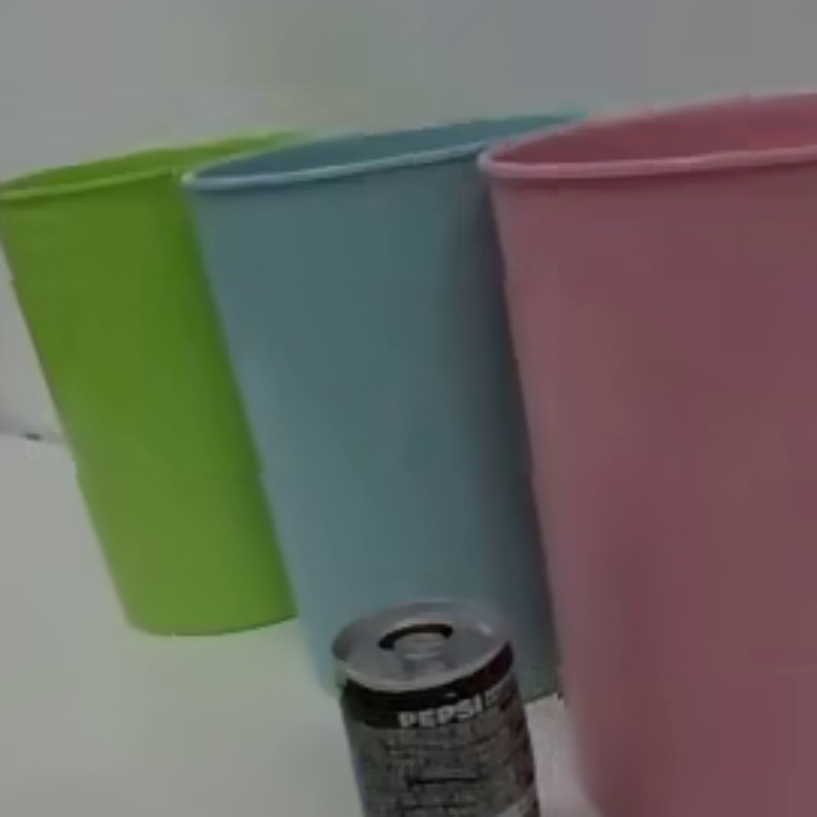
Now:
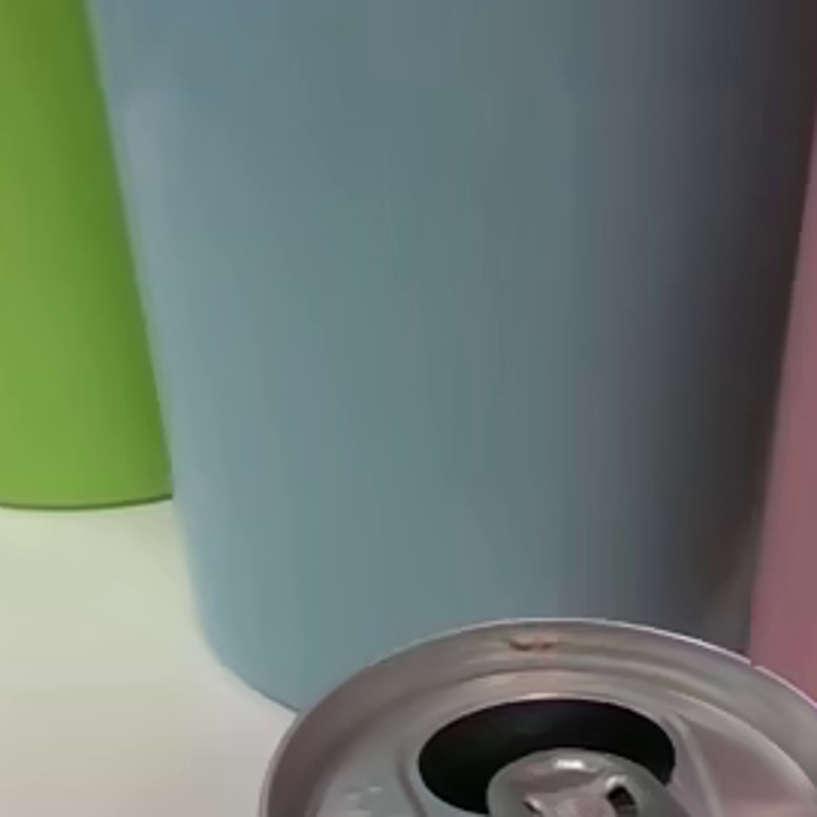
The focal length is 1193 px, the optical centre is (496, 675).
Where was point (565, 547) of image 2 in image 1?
[482, 605]
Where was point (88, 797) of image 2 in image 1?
[262, 757]
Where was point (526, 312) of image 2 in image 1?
[441, 499]
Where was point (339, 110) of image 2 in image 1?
[350, 427]
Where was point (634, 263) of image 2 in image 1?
[486, 472]
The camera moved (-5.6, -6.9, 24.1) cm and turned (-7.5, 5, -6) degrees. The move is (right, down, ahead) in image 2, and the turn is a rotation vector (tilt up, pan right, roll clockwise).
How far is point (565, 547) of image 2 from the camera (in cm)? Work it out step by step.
Match in image 1: (482, 605)
Lens distortion: small
Corrected for the turn = (482, 605) rotated by (7.5, -5, 6) degrees = (392, 439)
Disparity in x = 392 − 565 = -173 px
Pixels from centre = 392 − 496 = -104 px
Depth = (focal length × move right − pixels from centre × move ahead) / disparity = (1193 × (-5.6) − (-104) × 24.1) / (-173) = (-6680.8 − (-2506.4)) / (-173) = -4174.4 / (-173) = 24.1 cm
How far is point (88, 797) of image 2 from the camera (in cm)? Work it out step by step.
Match in image 1: (262, 757)
Lens distortion: small
Corrected for the turn = (262, 757) rotated by (7.5, -5, 6) degrees = (152, 570)
Disparity in y = 570 − 797 = -227 px
Pixels from centre = 570 − 675 = -105 px
Depth = (focal length × move down − pixels from centre × move ahead) / disparity = (1193 × (-6.9) − (-105) × 24.1) / (-227) = (-8231.7 − (-2530.5)) / (-227) = -5701.2 / (-227) = 25.1 cm
